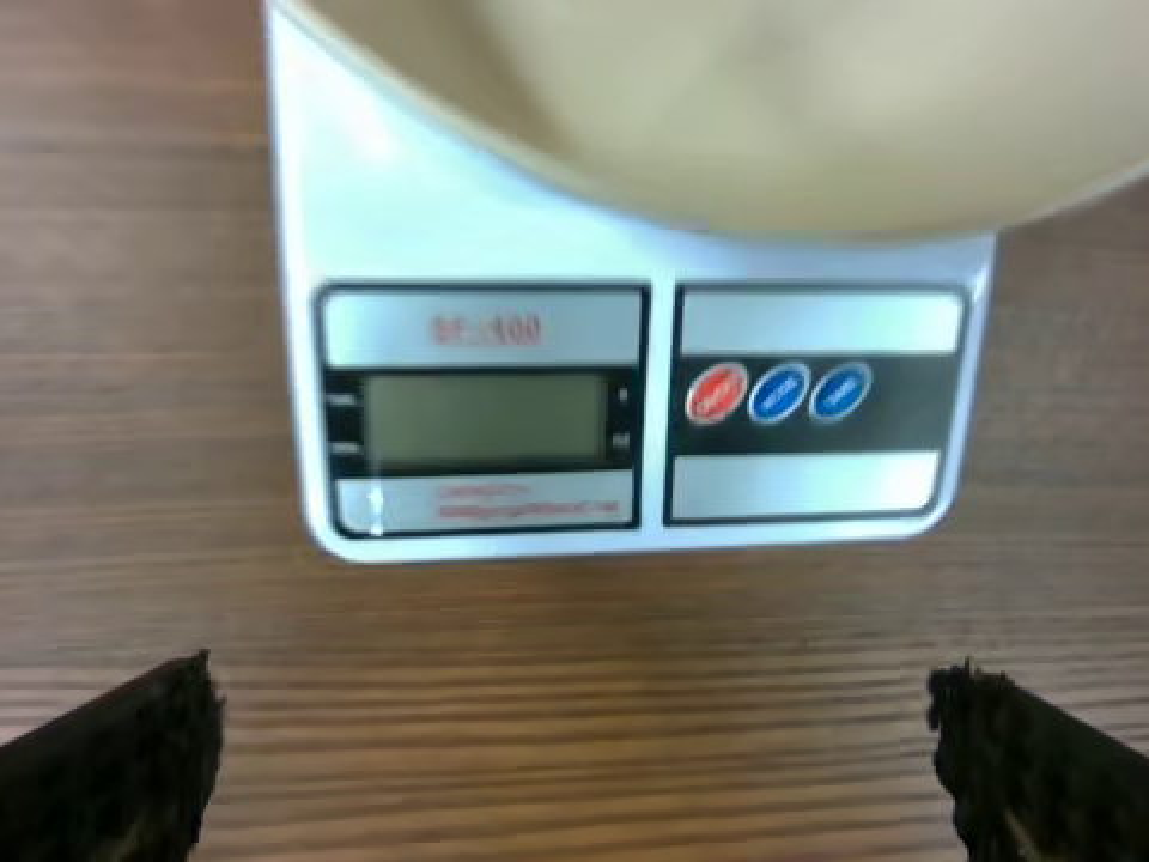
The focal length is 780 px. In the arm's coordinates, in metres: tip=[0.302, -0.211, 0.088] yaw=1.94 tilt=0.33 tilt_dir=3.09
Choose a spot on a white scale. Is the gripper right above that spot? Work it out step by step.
White scale: at (544, 410)
Going straight down, the gripper lands at: (540, 529)
Error right in the picture ≈ 0.000 m
Error up in the picture ≈ 0.027 m
Picture right, in the arm's axes = (cos(yaw), sin(yaw)) = (cos(1.94), sin(1.94)) = (-0.361, 0.933)
Picture up, in the arm's axes = (-sin(yaw), cos(yaw)) = (-0.933, -0.361)
Move = error right · picture right + error up · picture up = 0.000 · (-0.361, 0.933) + 0.027 · (-0.933, -0.361) = (-0.025, -0.010) m
New position = tip + move = (0.302, -0.211) + (-0.025, -0.010) = (0.277, -0.221) m
Length of the move = √((-0.025)² + (-0.010)²) = 0.027 m
Lined up (within 0.02 m)? 0.027 ≥ 0.02, so no
